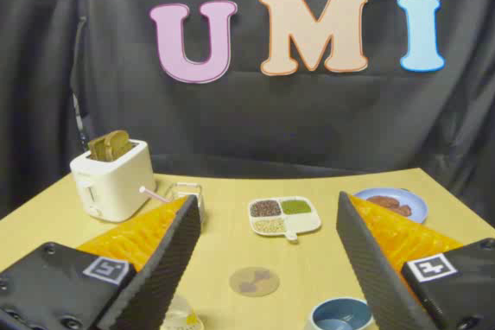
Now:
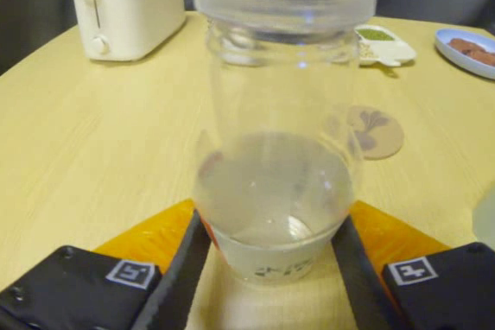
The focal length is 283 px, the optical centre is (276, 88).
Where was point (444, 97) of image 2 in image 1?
[327, 261]
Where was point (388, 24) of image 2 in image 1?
[315, 190]
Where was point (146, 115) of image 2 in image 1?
hidden
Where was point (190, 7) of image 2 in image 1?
[165, 161]
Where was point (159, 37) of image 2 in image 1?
[134, 207]
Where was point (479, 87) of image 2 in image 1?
hidden
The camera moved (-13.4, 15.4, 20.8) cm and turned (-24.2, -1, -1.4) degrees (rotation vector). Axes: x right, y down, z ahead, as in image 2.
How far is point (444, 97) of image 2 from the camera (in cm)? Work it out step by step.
Match in image 1: (327, 261)
Lens distortion: too large to triangulate
Depth ~ 34.3 cm
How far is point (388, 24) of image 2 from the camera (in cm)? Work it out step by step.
Match in image 1: (315, 190)
Lens distortion: too large to triangulate
Depth ~ 63.3 cm
